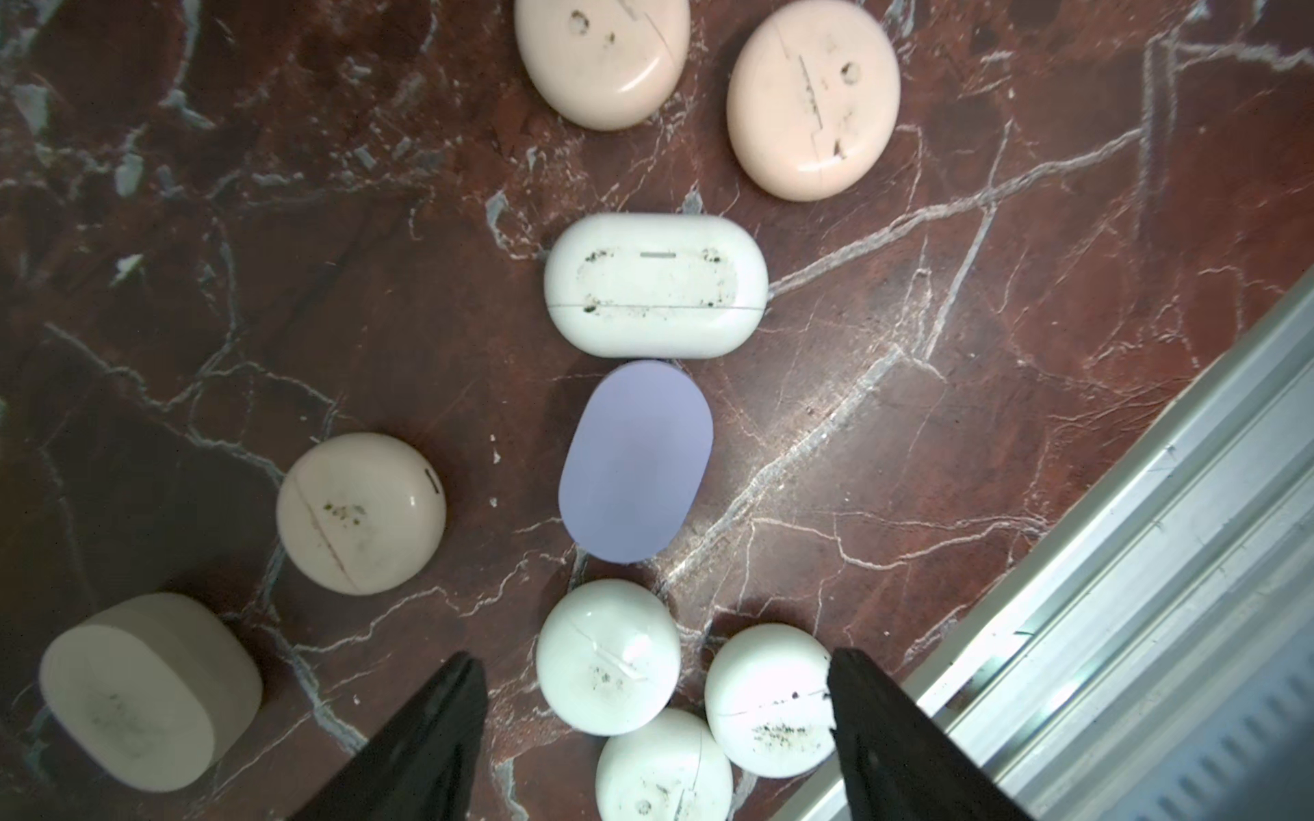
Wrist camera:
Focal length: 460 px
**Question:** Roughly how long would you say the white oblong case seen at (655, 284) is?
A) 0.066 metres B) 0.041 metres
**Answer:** A)

